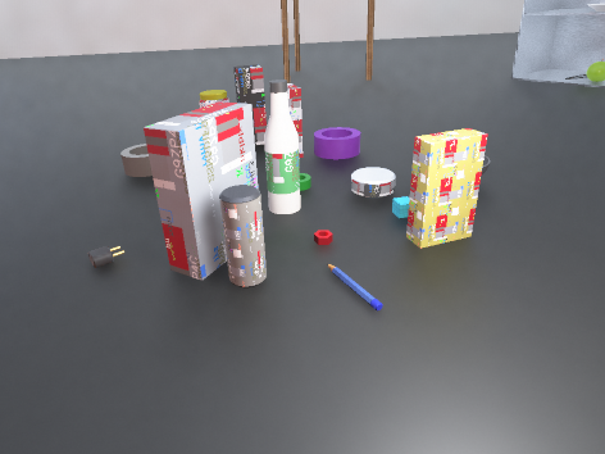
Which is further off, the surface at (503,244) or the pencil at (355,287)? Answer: The surface at (503,244).
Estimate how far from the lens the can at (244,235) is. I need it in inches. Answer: 22.0 inches.
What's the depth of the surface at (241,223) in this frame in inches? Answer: 21.6 inches.
